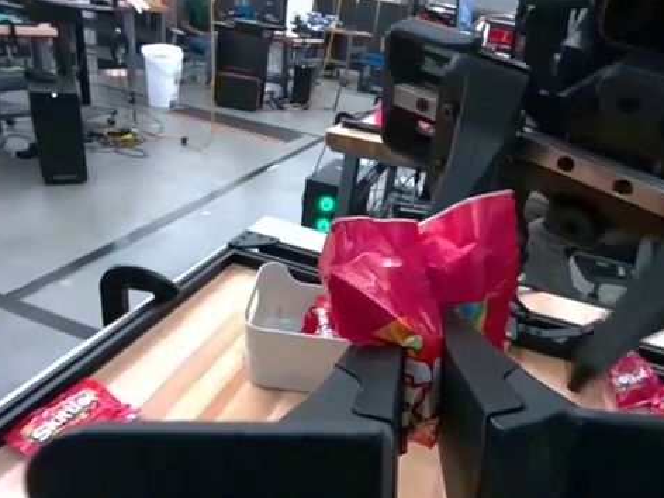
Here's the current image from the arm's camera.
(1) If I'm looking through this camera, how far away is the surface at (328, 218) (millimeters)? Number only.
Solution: 2230
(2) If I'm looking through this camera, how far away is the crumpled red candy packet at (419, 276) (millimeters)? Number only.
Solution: 95
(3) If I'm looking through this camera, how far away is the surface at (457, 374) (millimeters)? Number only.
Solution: 76
